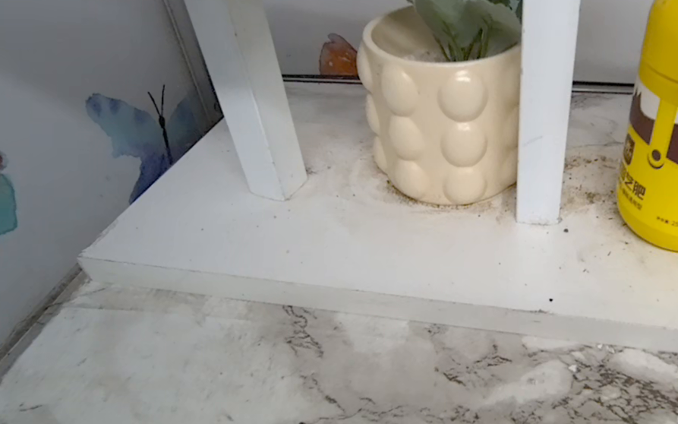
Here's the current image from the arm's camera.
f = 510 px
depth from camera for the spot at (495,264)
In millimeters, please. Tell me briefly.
251 millimetres or so.
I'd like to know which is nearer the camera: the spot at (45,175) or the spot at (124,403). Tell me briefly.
The spot at (124,403), it seems.
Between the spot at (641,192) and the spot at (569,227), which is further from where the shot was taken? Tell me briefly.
The spot at (569,227), I'd say.
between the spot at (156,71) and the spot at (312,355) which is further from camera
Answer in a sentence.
That would be the spot at (156,71).
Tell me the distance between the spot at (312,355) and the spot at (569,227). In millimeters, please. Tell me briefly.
148 millimetres
